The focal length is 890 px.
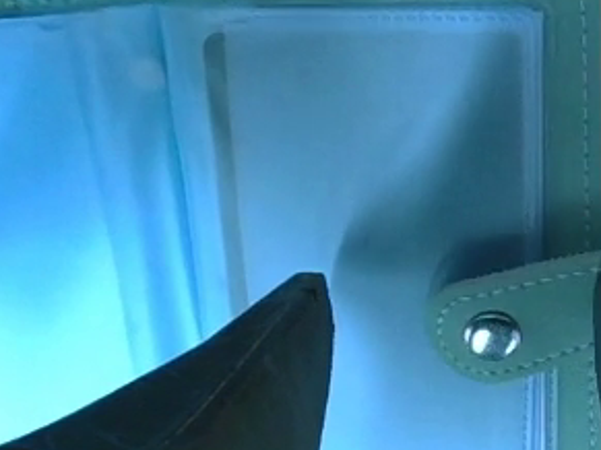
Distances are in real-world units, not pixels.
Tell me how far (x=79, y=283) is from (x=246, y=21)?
6.0 centimetres

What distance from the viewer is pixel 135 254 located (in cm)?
17.1

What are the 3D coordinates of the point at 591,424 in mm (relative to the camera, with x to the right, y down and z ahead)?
(53, 37, 157)

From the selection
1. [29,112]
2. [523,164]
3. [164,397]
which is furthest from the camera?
[29,112]

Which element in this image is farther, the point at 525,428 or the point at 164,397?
the point at 525,428

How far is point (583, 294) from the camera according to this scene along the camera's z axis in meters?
0.15

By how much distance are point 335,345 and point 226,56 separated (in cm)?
5.5

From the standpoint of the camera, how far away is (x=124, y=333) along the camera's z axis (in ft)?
0.58

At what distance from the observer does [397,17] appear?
5.67 inches

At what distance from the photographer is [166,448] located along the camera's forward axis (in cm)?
8.3

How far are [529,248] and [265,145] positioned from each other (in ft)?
0.16

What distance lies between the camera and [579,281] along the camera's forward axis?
0.476ft

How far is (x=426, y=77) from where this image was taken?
0.14 meters

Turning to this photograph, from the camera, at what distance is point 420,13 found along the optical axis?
14.3cm

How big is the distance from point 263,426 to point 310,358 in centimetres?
3.0

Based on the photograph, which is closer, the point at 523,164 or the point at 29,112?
the point at 523,164

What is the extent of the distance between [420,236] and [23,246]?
0.07 metres

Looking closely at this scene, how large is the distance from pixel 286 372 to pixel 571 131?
0.06 meters

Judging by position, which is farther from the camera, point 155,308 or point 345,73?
point 155,308

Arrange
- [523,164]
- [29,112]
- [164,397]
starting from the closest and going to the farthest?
1. [164,397]
2. [523,164]
3. [29,112]

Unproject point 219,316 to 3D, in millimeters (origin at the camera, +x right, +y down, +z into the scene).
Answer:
(-14, 17, 170)

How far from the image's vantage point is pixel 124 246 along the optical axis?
171 mm

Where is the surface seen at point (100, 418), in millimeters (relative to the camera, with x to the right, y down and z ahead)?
(-19, 19, 93)
